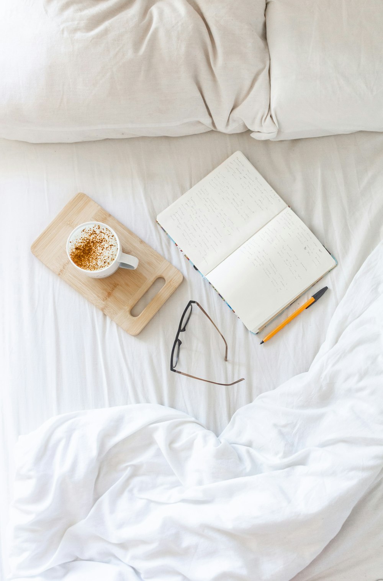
Input: Estimate the camera's range to the wooden cutting board located at 119,282. I need it in millimeters. Roughly is fine. Digits only.
Output: 988
Input: How far from the camera would you say the open notebook located at 245,242 is, in millimeters? Roughly is fine. Digits only.
Output: 1007
Input: 500 mm: is the point at 225,356 farther than that from the camera?
Output: Yes.
Input: What distance is there between the white ceramic mug located at 116,262 and the eyeglasses located at 180,343, in millimeters? Roughly is fine. Digits only.
Output: 175
Input: Quick sanity check: the white ceramic mug located at 116,262 more than 1700 mm out from the camera?
Output: No.
Input: From the camera, how far is the eyeglasses located at 180,343, in millimeters? Roughly is fine. Digits only.
Output: 972
Input: Estimate the camera's range to the point at 186,265. I need it in millimeters. Roughly is fine. Digits only.
Output: 1007
Input: How far into the scene is the point at 332,364, counting from the camera, in millimeters? Roughly is fine. Digits only.
Output: 921
